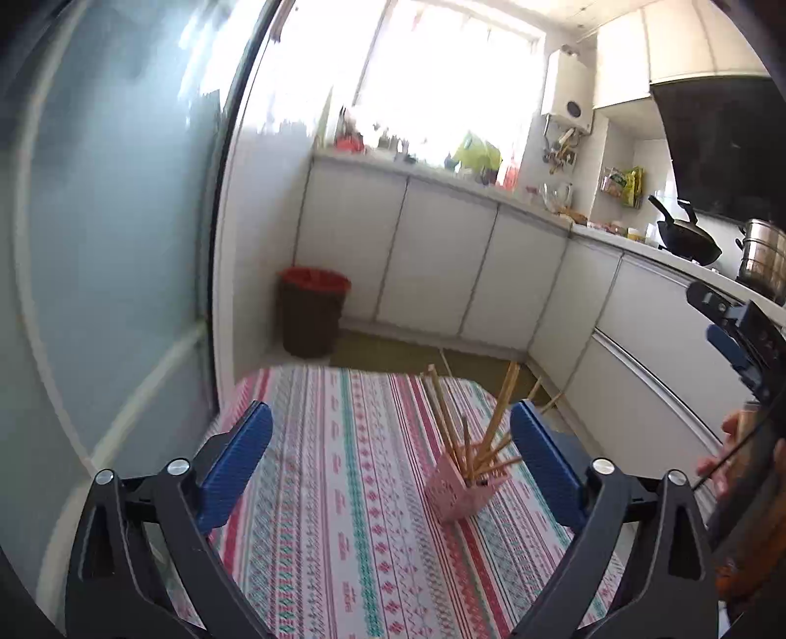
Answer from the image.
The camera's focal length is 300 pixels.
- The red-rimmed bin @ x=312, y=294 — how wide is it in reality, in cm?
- 21.9 centimetres
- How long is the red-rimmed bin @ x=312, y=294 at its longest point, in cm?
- 35.8 centimetres
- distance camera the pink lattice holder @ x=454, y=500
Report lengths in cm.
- 33.1 centimetres
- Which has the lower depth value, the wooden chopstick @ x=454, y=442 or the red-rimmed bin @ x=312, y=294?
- the wooden chopstick
